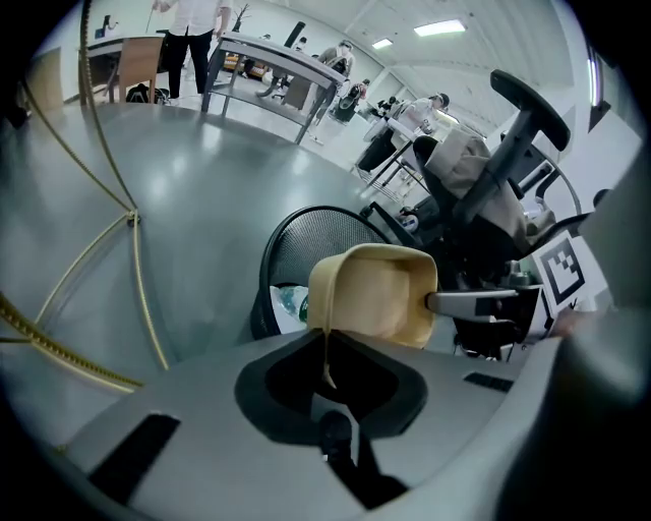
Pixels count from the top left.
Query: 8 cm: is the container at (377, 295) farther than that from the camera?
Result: yes
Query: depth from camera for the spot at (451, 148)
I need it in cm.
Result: 24.5 cm from the camera.
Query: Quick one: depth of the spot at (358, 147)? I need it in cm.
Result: Depth: 288.1 cm.
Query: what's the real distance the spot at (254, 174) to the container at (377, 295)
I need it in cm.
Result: Approximately 62.9 cm.
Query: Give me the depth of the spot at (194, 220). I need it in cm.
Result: I'd estimate 34.3 cm.
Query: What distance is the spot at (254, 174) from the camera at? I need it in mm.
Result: It's about 535 mm away.
